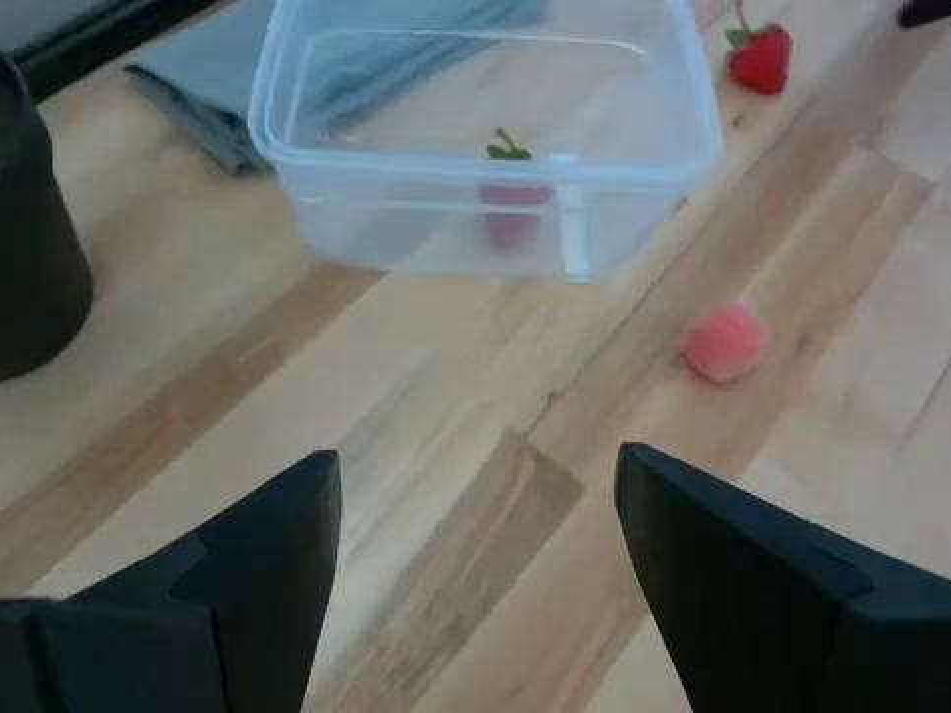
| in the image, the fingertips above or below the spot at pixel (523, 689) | Above |
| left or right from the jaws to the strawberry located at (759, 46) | Right |
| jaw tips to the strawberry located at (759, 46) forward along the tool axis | 29.5 cm |
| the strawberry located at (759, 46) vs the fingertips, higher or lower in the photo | Higher |
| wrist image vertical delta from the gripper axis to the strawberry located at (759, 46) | Up: 10.0 cm |
